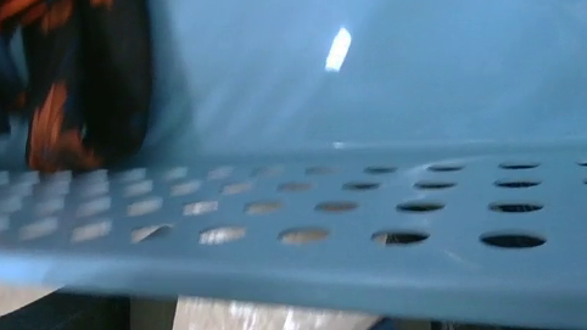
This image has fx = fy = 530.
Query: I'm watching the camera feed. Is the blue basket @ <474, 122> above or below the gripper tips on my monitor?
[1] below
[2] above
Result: 2
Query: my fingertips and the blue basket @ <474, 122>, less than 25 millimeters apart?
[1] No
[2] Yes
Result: 1
